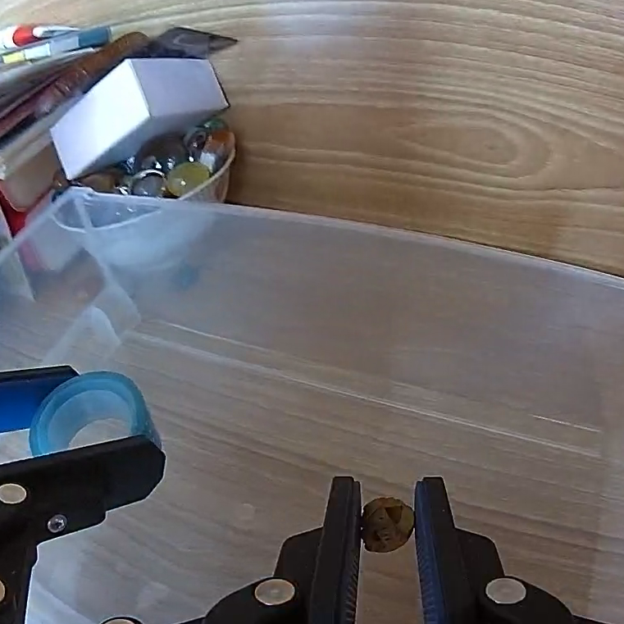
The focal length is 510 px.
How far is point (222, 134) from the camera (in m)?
0.245
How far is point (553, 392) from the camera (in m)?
0.186
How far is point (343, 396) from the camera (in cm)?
21.0
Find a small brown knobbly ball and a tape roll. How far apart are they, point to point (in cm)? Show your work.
Small brown knobbly ball: at (386, 524), depth: about 11.9 cm
Tape roll: at (92, 412), depth: about 13.8 cm
Offset across the image: about 9.4 cm
Depth offset = 13.8 - 11.9 = 1.9 cm
Total distance = sqrt(offset across the image^2 + depth offset^2) = sqrt(9.4^2 + 1.9^2) = 9.6 cm
